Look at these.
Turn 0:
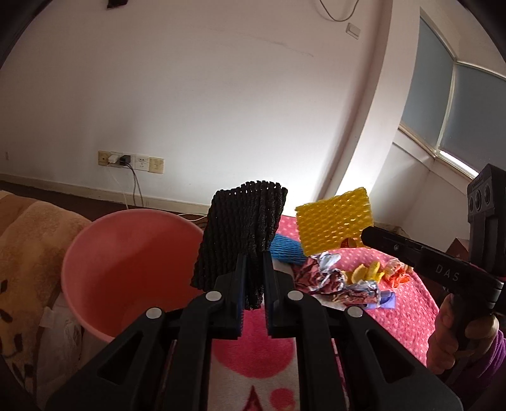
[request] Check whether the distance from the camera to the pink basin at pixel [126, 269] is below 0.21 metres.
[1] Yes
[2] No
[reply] 2
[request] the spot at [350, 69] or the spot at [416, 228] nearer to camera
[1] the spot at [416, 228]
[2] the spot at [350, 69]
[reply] 2
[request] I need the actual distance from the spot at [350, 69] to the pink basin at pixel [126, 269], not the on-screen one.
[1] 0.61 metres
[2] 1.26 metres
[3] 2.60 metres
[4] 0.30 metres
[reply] 2
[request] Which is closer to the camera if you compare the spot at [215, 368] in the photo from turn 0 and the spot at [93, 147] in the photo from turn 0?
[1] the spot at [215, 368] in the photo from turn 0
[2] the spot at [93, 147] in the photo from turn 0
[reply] 1
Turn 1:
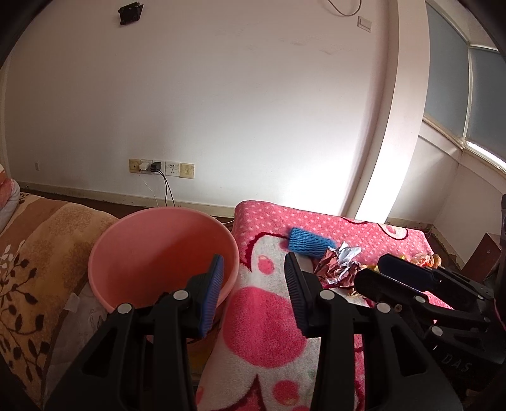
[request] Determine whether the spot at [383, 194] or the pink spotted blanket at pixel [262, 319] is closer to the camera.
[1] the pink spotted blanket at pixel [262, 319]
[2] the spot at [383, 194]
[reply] 1
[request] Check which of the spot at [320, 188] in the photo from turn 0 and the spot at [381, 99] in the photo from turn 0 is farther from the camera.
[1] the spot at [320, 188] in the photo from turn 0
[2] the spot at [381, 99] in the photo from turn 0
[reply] 1
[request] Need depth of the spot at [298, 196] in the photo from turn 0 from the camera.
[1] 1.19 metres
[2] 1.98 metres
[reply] 1
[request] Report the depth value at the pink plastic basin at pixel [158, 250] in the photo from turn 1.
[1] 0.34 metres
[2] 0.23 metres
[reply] 1
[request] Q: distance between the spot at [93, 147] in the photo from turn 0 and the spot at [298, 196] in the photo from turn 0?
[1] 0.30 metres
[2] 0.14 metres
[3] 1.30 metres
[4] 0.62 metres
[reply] 3
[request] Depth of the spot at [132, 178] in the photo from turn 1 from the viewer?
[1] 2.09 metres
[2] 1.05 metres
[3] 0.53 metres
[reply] 2
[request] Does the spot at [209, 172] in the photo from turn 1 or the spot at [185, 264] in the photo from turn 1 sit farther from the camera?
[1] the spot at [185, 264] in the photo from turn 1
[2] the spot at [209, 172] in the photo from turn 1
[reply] 2
